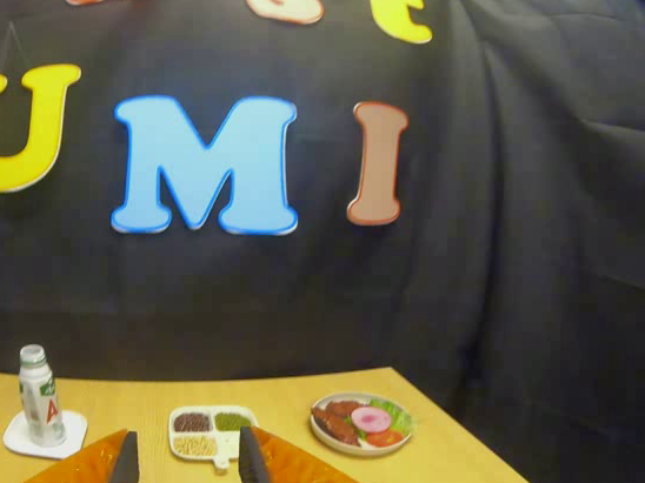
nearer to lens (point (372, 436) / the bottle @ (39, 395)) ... The bottle @ (39, 395)
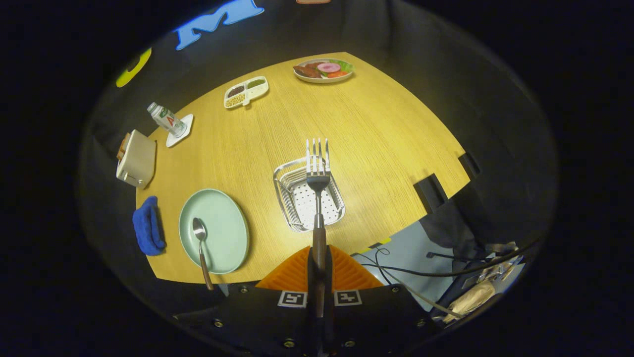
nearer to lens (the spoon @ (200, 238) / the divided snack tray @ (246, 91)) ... The spoon
